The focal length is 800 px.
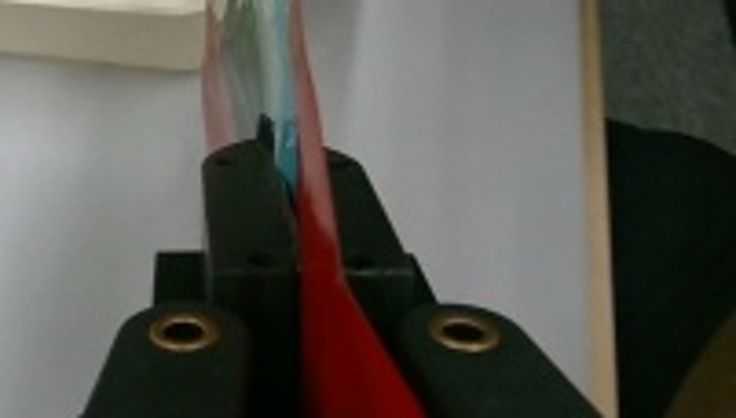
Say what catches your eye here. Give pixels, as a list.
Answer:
- packet (265,27)

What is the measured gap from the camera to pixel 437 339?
0.080m

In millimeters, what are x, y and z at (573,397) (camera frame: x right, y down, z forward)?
(17, 17, 73)

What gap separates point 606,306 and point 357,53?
149 millimetres

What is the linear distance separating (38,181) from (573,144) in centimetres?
22.7

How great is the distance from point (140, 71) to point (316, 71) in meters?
0.079

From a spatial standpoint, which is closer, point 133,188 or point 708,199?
point 133,188

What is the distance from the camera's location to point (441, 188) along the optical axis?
0.341m

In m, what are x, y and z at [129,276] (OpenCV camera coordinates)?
(-0.096, 0.027, 0.308)

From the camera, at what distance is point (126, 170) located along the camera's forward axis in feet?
1.076

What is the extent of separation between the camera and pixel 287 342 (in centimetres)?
8.8

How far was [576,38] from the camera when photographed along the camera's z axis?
381 mm

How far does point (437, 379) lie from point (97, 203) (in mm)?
274

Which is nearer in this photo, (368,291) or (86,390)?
(368,291)

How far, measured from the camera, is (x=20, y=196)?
1.040ft

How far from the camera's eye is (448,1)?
0.383 meters

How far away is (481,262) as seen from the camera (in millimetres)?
329

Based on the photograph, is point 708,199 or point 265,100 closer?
point 265,100
